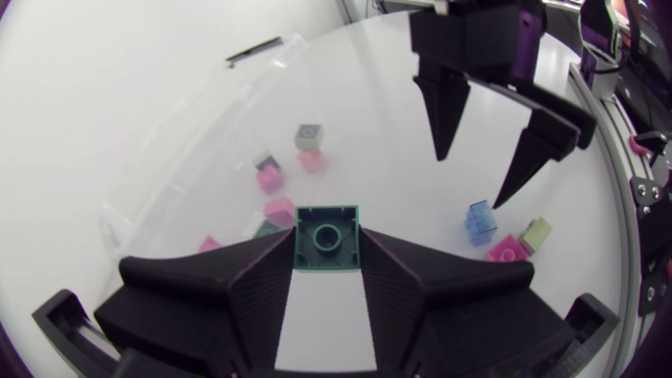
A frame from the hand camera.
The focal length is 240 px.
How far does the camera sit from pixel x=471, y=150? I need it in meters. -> That's 0.259 m.
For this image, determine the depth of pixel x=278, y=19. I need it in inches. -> 31.6 in.
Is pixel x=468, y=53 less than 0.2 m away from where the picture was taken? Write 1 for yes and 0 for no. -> 1
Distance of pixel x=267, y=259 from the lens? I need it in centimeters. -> Its depth is about 6.6 cm.
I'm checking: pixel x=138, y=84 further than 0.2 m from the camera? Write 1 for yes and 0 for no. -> 1
